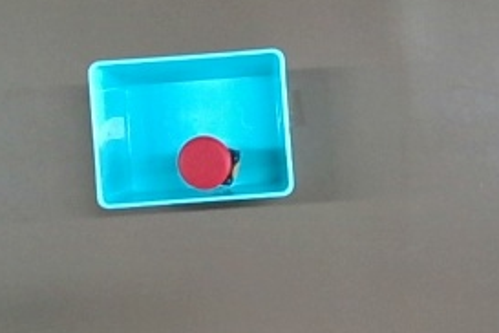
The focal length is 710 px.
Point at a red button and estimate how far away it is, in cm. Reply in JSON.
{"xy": [203, 158], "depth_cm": 50.9}
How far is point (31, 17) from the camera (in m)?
0.58
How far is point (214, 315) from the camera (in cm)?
58.4
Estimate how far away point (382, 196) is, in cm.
58.7
